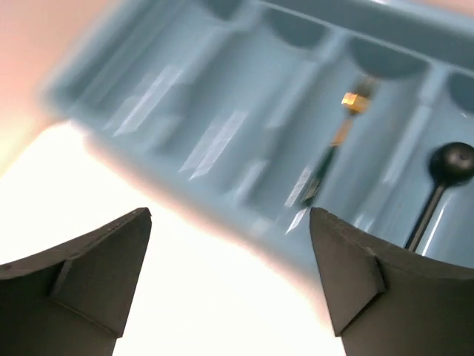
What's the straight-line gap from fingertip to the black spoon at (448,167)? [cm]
28.0 cm
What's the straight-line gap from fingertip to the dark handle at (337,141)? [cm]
24.8 cm
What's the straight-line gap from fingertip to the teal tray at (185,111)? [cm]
22.7 cm
